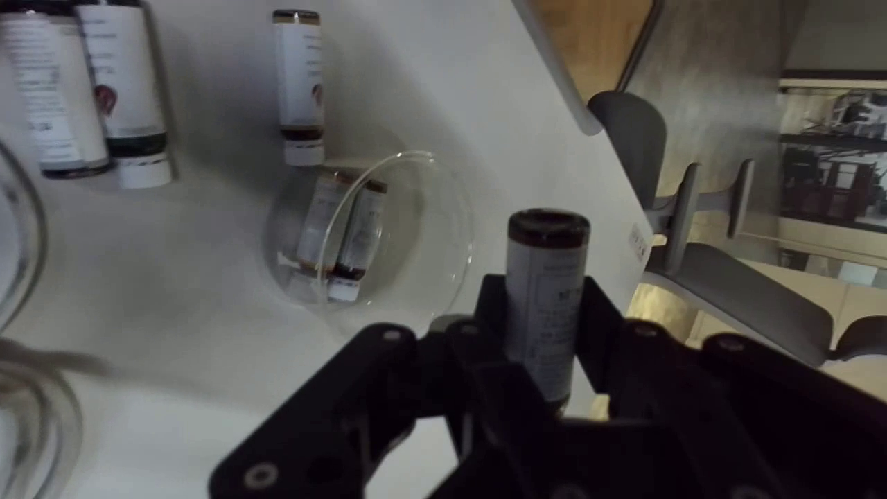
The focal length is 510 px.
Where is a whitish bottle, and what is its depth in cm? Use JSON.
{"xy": [547, 298], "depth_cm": 14.3}
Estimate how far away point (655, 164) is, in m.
1.463
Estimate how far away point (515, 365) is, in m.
0.104
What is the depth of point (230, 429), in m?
0.306
